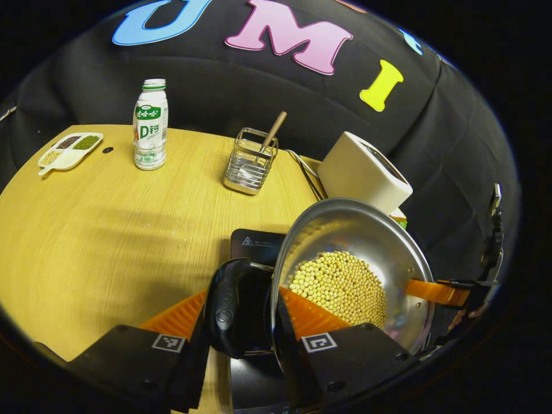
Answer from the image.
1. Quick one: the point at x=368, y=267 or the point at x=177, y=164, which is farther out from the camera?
The point at x=177, y=164.
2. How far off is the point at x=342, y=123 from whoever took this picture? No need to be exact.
58 centimeters.
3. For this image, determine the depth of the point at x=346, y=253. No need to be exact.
26 centimeters.
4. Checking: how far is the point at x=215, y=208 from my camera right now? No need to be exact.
29 centimeters.
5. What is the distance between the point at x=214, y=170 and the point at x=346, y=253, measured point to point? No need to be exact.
31 centimeters.
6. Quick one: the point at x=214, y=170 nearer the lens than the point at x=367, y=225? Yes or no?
No.
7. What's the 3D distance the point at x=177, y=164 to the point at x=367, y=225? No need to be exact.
37 centimeters.
